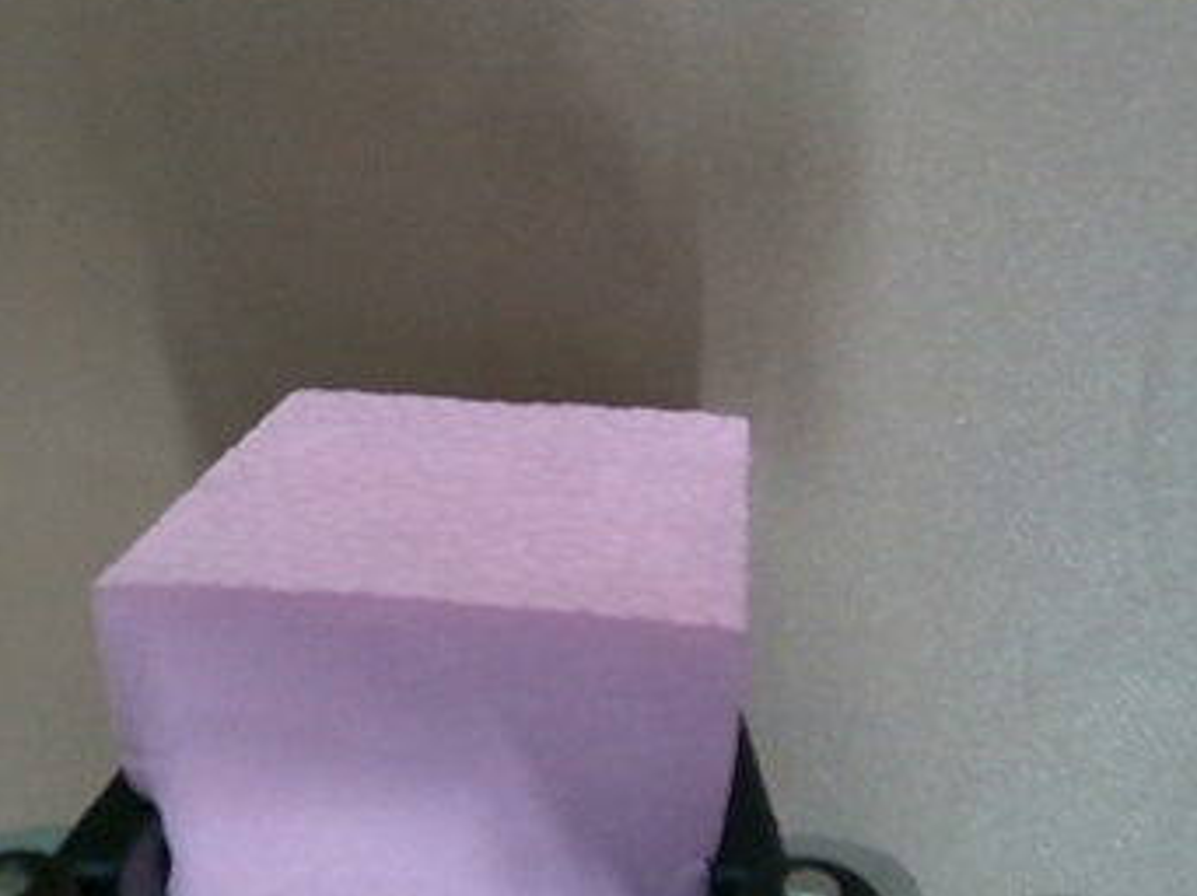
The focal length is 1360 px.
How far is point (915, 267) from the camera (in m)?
0.18
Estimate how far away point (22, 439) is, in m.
0.21
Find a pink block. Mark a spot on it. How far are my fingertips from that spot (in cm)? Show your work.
Where the fingertips would meet: pixel (454, 811), depth ≈ 16.4 cm
Pink block: pixel (425, 649), depth ≈ 11.7 cm
Ahead = object depth − fingertip depth = 11.7 − 16.4 = -4.7 cm
Right of the fingertips ≈ 0.1 cm
Down from the fingertips ≈ -3.2 cm
Straight-line distance = √(ahead² + right² + down²) = √((-4.7)² + 0.1² + (-3.2)²) = 5.7 cm
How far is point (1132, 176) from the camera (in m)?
0.17
